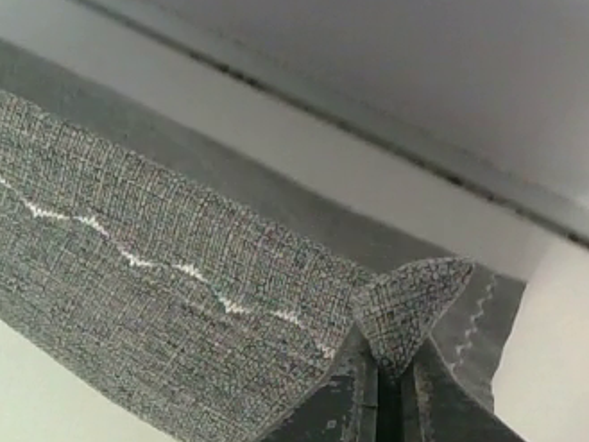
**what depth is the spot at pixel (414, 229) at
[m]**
0.51

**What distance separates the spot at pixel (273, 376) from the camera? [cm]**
16

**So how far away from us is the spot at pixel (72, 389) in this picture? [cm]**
48

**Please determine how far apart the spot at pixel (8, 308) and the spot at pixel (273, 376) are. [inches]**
3

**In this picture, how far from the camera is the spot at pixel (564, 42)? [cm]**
37

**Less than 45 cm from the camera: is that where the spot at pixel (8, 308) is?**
yep

